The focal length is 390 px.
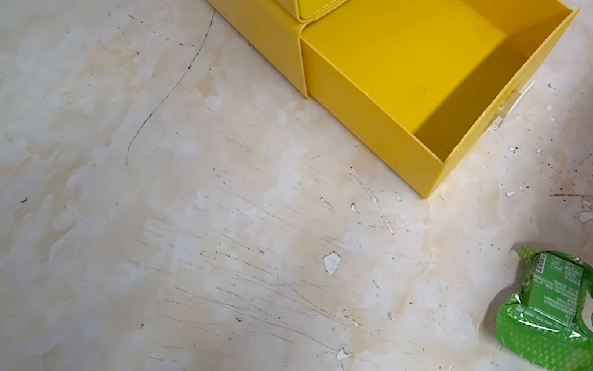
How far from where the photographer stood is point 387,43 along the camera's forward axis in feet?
1.11

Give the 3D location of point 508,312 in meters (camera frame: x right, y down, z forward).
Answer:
(0.138, 0.078, 0.230)

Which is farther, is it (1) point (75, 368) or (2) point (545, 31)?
(2) point (545, 31)

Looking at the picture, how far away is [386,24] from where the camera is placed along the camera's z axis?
0.35 meters

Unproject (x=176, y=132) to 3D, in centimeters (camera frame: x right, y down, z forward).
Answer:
(-8.3, -3.7, 32.3)

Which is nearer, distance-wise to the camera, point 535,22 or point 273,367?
point 273,367

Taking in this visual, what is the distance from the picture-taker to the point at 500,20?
0.33m

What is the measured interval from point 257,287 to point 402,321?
0.10m

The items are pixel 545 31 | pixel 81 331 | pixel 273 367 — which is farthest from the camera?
pixel 545 31

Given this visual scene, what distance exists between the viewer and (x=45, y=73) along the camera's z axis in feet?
1.16

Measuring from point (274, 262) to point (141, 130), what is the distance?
138 mm

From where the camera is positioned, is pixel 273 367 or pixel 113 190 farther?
pixel 113 190

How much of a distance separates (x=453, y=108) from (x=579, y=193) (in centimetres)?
12.3

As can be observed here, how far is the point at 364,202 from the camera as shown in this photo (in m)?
0.28

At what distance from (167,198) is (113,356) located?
0.09m

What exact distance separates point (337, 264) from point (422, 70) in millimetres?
174

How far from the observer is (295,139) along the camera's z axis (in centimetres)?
31.2

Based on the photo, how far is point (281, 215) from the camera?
0.29 meters

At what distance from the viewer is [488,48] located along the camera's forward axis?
1.076 feet

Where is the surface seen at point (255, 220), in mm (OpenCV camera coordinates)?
(-24, 23, 288)

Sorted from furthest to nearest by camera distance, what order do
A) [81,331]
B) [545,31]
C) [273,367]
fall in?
[545,31], [81,331], [273,367]

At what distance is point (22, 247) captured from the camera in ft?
0.97

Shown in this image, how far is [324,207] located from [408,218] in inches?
2.44
